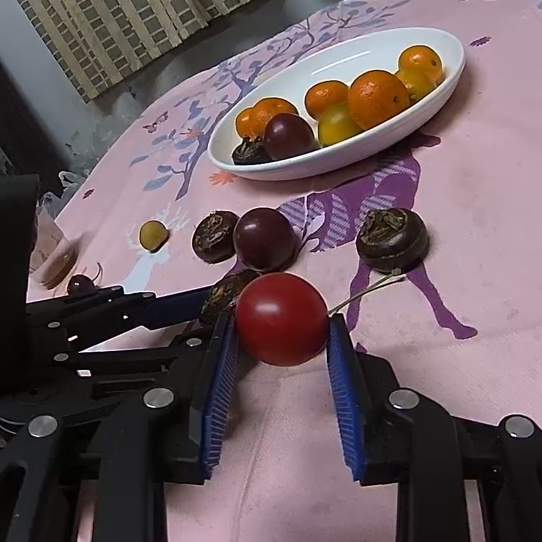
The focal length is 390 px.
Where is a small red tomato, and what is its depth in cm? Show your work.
Location: (281, 317)
Edge pixels: (235, 319), (328, 319)
Size in pixels = 328 − 235 = 93 px
Real size ≈ 2.9 cm
Depth = focal length × real size / size in pixels = 390 × 2.9 / 93 = 12.2 cm
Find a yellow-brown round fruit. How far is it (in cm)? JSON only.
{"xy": [337, 126], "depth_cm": 26.9}
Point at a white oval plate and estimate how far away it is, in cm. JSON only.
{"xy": [379, 49], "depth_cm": 39.4}
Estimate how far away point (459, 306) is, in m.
0.158
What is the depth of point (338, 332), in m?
0.109
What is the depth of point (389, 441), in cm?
6.9
